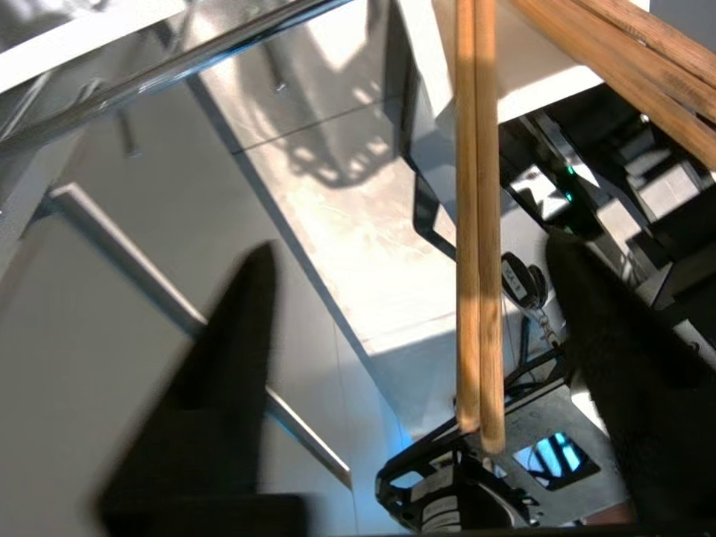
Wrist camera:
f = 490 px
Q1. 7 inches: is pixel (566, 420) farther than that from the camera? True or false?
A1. true

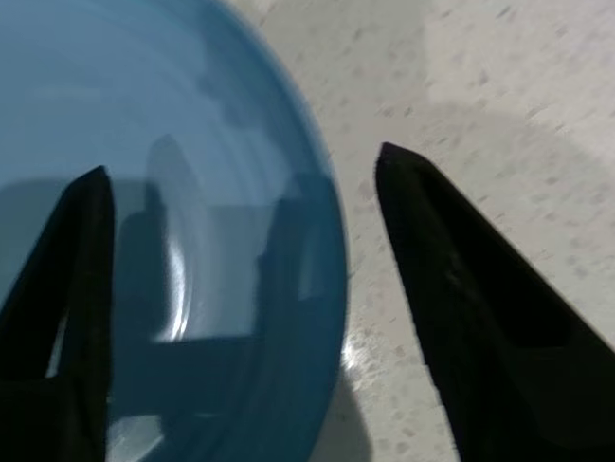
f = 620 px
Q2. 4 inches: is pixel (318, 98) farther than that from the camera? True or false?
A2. true

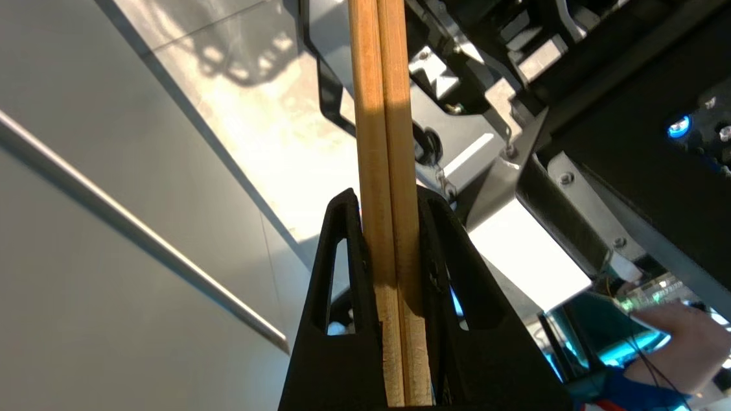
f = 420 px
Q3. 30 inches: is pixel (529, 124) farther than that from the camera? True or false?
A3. false

